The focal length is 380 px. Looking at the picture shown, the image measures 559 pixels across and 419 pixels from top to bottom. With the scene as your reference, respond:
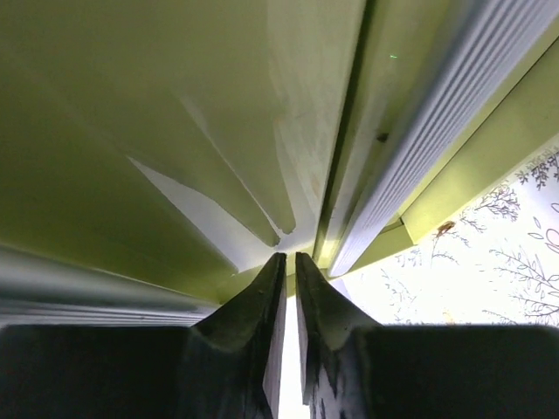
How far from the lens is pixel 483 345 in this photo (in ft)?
0.10

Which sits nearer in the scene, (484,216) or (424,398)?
(424,398)

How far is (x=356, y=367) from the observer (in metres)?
0.04

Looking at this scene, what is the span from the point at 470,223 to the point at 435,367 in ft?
0.60

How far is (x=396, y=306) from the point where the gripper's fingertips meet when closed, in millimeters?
280

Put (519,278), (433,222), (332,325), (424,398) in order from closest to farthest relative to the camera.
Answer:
(424,398)
(332,325)
(519,278)
(433,222)

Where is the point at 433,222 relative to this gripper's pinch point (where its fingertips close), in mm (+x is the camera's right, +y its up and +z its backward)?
(77, 13, -47)

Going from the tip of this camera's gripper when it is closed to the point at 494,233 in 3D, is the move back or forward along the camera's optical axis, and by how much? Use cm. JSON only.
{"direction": "forward", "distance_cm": 2.6}

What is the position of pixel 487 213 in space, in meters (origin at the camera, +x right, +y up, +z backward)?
(0.098, -0.002, -0.174)

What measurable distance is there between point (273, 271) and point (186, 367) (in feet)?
0.25

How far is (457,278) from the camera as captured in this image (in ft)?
0.76

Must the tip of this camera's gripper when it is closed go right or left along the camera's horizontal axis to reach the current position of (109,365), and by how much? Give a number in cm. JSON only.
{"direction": "left", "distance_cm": 1.9}

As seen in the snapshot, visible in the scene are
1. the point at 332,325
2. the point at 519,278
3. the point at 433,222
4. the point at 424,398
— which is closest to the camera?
the point at 424,398

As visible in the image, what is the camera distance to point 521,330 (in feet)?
0.11

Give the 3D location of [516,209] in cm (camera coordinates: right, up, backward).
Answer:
(9.9, 0.0, -15.3)

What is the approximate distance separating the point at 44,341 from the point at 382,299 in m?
0.44

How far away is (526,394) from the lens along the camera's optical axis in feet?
0.09

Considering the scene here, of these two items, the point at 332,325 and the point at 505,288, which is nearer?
the point at 332,325

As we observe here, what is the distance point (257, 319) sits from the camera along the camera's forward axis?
0.276ft

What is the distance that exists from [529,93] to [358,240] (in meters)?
0.07

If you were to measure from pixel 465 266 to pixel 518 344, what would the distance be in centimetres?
20.3

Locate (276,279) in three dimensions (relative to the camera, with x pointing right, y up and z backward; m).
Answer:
(-0.001, -0.020, -0.108)

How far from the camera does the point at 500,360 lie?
1.20 inches

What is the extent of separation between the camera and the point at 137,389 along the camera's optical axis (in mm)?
33

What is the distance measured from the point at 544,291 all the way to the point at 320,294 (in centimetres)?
11.7

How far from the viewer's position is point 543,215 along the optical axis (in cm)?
14.0

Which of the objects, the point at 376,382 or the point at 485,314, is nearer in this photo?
the point at 376,382
